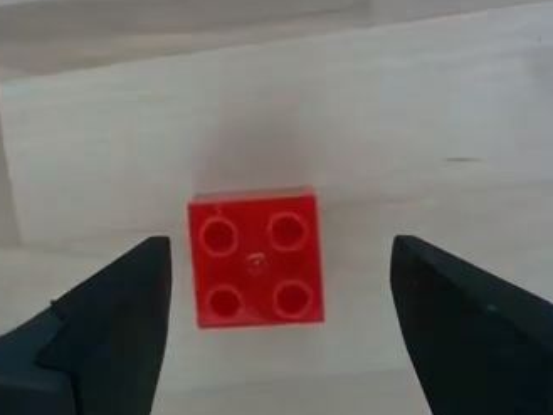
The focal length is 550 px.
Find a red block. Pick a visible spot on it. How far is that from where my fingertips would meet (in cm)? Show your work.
Where the fingertips would meet: pixel (274, 263), depth: about 11.0 cm
Red block: pixel (256, 259), depth: about 13.3 cm
Ahead = object depth - fingertip depth = 13.3 - 11.0 = 2.3 cm
Right of the fingertips: about -0.2 cm
Down from the fingertips: about 0.3 cm
Distance = sqrt(ahead^2 + right^2 + down^2) = sqrt(2.3^2 + (-0.2)^2 + 0.3^2) = 2.3 cm
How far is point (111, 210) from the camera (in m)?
0.154
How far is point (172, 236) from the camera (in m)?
0.154
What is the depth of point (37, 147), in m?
0.154
